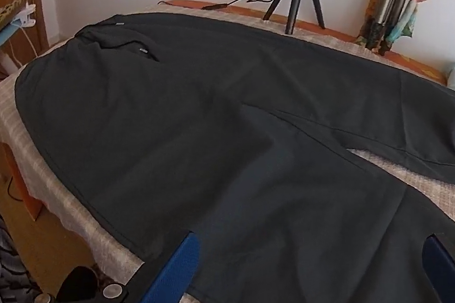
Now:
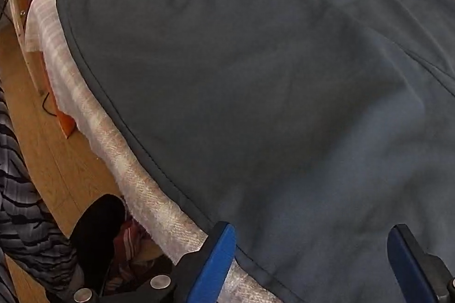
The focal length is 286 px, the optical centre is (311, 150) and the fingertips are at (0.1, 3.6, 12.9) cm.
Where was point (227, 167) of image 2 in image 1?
[154, 221]
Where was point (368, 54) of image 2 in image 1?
[243, 127]
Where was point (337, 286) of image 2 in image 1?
[229, 286]
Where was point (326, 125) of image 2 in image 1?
[214, 184]
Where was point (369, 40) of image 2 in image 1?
[244, 115]
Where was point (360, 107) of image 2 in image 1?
[237, 168]
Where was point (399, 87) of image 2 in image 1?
[268, 146]
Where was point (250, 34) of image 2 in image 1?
[162, 126]
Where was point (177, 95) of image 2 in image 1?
[118, 178]
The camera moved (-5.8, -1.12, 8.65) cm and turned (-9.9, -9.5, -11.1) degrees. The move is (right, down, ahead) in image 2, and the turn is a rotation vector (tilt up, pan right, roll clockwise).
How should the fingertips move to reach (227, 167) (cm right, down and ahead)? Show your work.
Same point in image 1: (154, 221)
Lens distortion: too large to triangulate
Estimated depth ≈ 15.8 cm
Right of the camera ≈ -4.8 cm
Down from the camera ≈ 1.0 cm
Offset = (right, down, depth) - fingertips = (-4.8, 1.0, 15.8) - (0.1, 3.6, 12.9) = (-4.9, -2.6, 2.9) cm
Between the fingers? no
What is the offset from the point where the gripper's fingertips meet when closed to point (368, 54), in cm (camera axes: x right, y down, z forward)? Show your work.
Same point in image 1: (243, 127)
Lens distortion: too large to triangulate
Estimated depth ≈ 22.0 cm
Right of the camera ≈ 4.6 cm
Down from the camera ≈ -7.7 cm
Offset = (right, down, depth) - fingertips = (4.6, -7.7, 22.0) - (0.1, 3.6, 12.9) = (4.5, -11.3, 9.1) cm
Between the fingers? no
